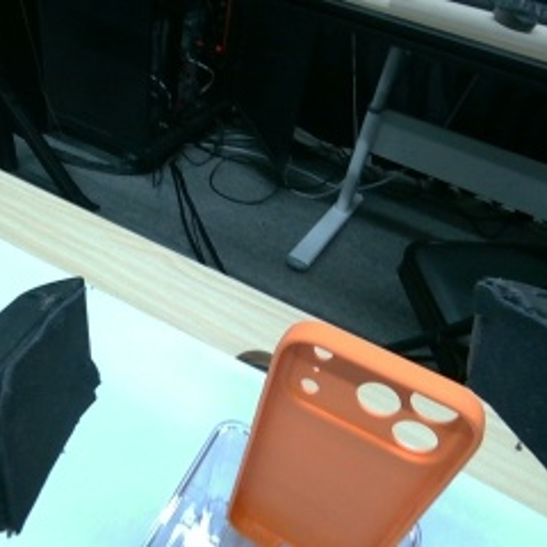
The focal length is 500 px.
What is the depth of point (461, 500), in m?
0.30
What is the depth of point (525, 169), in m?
1.39
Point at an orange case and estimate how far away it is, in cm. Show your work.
Position in the image: (358, 450)
Opposite edges: (253, 421), (448, 484)
Apparent span = √((448 - 253)² + (484 - 421)²) = 205 px
True span ≈ 7.8 cm
Depth = focal length · true span / apparent span = 500 · 7.8 / 205 = 19.0 cm
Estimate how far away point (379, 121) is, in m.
1.50
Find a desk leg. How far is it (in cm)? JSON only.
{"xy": [304, 254], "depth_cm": 150.7}
